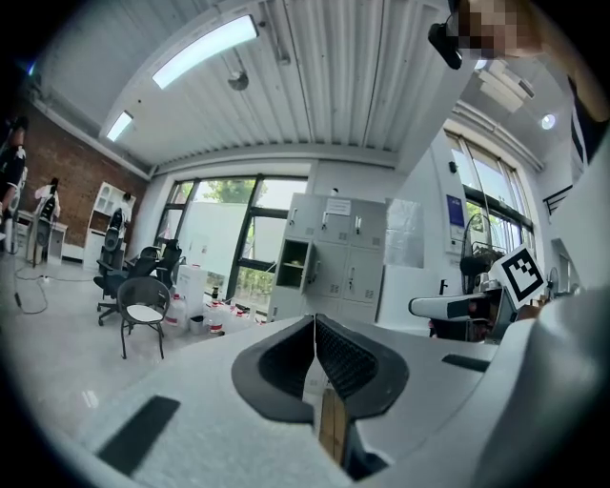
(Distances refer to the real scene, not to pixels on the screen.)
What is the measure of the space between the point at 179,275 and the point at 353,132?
295.3 cm

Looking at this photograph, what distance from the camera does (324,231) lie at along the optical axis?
1.242 m

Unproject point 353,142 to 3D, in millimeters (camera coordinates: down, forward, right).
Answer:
(-1422, 1719, 610)

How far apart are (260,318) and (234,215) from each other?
1.697m

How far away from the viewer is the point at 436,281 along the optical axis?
97.9cm

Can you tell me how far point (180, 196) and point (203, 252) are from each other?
7.129 ft

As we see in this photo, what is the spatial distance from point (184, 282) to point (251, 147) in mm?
2227

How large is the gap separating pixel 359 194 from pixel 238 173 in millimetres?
2141

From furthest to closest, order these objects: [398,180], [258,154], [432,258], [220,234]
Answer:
1. [220,234]
2. [258,154]
3. [398,180]
4. [432,258]

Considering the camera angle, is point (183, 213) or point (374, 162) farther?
point (183, 213)

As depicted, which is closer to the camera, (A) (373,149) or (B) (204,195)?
(A) (373,149)

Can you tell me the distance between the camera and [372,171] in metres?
1.782

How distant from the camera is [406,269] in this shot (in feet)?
3.429

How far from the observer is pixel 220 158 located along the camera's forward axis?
6.771 feet

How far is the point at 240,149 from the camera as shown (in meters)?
2.011

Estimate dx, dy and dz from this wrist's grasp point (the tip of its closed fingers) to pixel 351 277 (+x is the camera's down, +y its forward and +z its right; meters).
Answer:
(0.219, 1.026, 0.335)

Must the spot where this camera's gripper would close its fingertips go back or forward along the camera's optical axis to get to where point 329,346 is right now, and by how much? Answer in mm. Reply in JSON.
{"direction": "back", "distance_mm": 23}

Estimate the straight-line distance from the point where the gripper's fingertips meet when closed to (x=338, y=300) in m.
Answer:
1.106

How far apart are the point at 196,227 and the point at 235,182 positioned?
1157 millimetres

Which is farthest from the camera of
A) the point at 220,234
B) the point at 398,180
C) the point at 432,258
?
the point at 220,234

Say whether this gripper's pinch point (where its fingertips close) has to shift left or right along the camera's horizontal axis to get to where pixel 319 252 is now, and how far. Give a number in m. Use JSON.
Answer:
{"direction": "right", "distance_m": 0.082}

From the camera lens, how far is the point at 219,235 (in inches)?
89.04

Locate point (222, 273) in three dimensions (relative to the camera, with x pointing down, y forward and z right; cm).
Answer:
(46.9, 213.9, -141.9)

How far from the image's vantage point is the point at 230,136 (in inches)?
71.01

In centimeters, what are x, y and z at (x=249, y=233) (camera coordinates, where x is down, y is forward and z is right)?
(-16.7, 218.6, -95.0)

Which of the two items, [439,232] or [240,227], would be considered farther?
[240,227]

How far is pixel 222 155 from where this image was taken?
205.0cm
